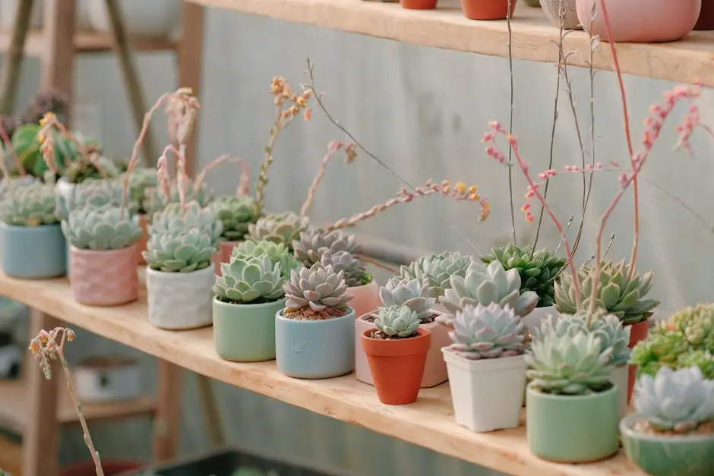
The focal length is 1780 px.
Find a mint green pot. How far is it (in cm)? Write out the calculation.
Position in the image: (572, 426)
Edges: (526, 424), (617, 427)
Size in the image = sqrt((617 - 526)^2 + (427 - 424)^2) = 91 px
True size: about 7.9 cm
Depth = focal length * true size / size in the image = 1780 * 7.9 / 91 = 154.5 cm
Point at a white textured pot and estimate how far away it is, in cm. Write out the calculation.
Position in the image: (486, 391)
Edges: (442, 351), (519, 417)
Size in the image = sqrt((519 - 442)^2 + (417 - 351)^2) = 101 px
True size: about 9.2 cm
Depth = focal length * true size / size in the image = 1780 * 9.2 / 101 = 162.1 cm
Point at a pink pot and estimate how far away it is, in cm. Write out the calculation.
Position in the image: (431, 357)
Edges: (355, 348), (443, 357)
Size in the image = sqrt((443 - 355)^2 + (357 - 348)^2) = 88 px
True size: about 8.7 cm
Depth = focal length * true size / size in the image = 1780 * 8.7 / 88 = 176.0 cm
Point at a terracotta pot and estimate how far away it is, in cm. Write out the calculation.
Position in the image: (397, 365)
Edges: (394, 404), (399, 338)
Size in the image = sqrt((399 - 394)^2 + (404 - 338)^2) = 66 px
True size: about 6.2 cm
Depth = focal length * true size / size in the image = 1780 * 6.2 / 66 = 167.2 cm
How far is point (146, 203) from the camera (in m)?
2.19
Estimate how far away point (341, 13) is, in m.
1.87
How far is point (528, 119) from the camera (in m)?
2.54
